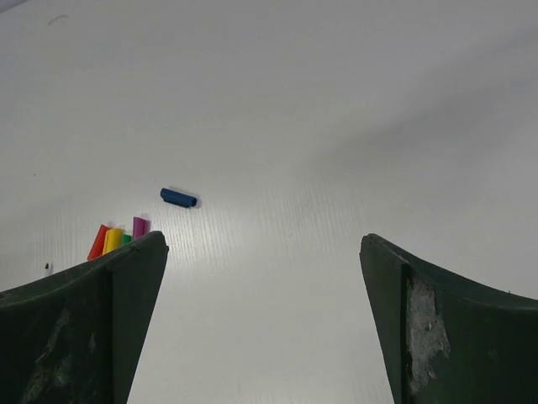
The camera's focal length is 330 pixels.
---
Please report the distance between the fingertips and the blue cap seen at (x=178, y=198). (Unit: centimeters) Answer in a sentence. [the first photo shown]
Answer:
Measured from the fingertips, the blue cap seen at (x=178, y=198) is 23.0 centimeters away.
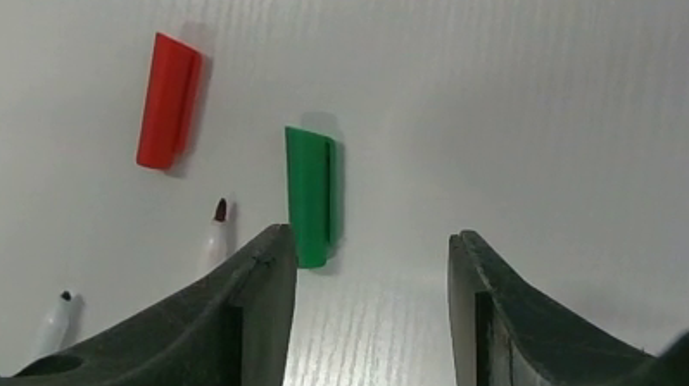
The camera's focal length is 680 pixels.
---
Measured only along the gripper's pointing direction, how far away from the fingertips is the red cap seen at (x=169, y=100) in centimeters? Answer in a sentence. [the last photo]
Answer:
For the fingertips to be even with the red cap seen at (x=169, y=100), the arm must advance 6.5 centimeters.
